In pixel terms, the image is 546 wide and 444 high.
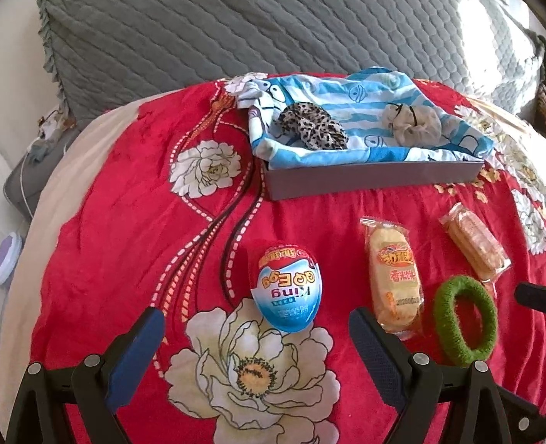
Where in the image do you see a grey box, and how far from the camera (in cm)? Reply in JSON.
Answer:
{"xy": [374, 177], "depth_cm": 21.8}

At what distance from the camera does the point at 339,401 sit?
12.7cm

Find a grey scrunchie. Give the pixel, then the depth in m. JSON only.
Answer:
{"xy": [413, 122], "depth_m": 0.271}

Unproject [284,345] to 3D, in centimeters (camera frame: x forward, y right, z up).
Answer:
(15.8, 0.9, -9.0)

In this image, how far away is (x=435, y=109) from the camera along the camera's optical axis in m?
0.276

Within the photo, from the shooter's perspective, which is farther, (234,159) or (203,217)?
(234,159)

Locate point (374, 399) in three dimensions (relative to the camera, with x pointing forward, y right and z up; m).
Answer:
(0.125, 0.076, -0.126)

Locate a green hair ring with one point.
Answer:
[463, 285]

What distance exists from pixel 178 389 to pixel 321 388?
0.103 metres

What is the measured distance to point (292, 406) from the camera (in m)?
0.129

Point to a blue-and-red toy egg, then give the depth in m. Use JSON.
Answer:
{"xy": [288, 285], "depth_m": 0.146}

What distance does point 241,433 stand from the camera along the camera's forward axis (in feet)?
0.380

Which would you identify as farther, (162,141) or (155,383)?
(162,141)

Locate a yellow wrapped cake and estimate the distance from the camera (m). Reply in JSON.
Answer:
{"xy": [394, 283], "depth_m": 0.157}

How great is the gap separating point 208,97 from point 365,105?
27.4cm

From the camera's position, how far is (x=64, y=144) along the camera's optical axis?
15.45 inches

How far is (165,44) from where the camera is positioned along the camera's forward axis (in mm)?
419

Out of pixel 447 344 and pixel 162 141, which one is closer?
pixel 447 344

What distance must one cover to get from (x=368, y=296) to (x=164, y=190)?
232 millimetres

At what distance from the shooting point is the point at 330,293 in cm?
18.1

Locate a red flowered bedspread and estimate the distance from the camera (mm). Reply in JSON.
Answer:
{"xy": [108, 248], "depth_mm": 196}

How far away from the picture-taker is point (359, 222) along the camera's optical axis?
209 mm

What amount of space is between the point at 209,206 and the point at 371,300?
17.4cm
